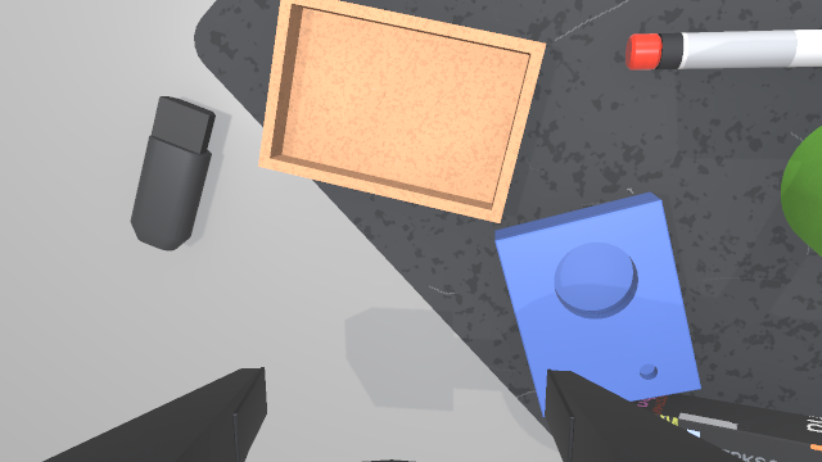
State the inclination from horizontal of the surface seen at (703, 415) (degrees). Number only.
90
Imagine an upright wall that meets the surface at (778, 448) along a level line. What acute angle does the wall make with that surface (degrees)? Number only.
65
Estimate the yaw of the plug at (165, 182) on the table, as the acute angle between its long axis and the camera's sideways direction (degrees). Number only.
70
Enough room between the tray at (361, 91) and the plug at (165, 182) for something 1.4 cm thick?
Yes
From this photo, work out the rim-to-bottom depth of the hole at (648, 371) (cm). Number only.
0.4
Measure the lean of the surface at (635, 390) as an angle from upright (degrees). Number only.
90
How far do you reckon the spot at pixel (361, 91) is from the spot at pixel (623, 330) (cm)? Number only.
12.2
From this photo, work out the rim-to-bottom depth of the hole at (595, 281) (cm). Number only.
0.8
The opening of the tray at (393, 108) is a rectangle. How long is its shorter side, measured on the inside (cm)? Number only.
5.1
